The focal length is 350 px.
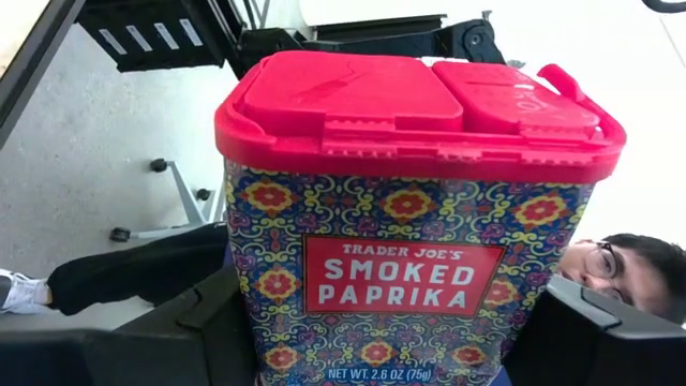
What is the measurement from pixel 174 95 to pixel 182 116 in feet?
0.372

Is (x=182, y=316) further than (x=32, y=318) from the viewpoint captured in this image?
No

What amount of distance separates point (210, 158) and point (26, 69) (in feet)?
6.423

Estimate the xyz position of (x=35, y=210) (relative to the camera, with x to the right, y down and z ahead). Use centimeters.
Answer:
(-94.7, 4.4, 104.8)

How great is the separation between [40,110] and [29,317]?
61.7 cm

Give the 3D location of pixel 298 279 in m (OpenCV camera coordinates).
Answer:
(-0.009, 0.015, 0.063)

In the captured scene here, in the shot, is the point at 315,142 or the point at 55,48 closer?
the point at 315,142

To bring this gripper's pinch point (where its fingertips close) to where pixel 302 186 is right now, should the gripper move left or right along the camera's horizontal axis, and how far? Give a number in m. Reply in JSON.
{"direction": "left", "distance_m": 0.016}

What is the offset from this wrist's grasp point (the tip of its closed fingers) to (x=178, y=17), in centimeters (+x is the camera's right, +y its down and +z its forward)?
(-24.5, -27.0, 37.3)

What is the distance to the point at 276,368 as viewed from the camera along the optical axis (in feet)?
0.262

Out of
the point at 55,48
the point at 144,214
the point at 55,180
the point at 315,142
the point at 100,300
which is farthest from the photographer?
the point at 144,214

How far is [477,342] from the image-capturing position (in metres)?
0.074

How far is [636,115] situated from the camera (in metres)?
2.453

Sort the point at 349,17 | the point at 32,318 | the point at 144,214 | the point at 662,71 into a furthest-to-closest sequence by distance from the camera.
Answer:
the point at 349,17
the point at 662,71
the point at 144,214
the point at 32,318

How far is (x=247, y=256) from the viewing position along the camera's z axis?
0.060m

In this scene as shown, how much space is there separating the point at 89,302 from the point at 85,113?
0.728 metres

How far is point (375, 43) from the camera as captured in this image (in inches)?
21.71

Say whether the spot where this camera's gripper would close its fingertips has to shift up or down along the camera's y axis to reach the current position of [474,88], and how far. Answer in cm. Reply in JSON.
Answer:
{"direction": "up", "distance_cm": 3.9}

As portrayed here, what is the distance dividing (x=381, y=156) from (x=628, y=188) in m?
2.998

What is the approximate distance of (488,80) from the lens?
0.226 ft

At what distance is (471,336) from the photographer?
0.240 ft

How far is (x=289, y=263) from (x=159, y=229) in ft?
5.614

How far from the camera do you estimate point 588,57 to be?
2693 mm

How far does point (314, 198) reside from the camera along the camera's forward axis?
5.2cm

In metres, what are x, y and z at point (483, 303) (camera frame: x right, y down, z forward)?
(0.027, 0.021, 0.067)

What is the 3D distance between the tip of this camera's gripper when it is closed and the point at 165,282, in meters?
0.799

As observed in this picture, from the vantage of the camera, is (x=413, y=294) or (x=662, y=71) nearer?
(x=413, y=294)
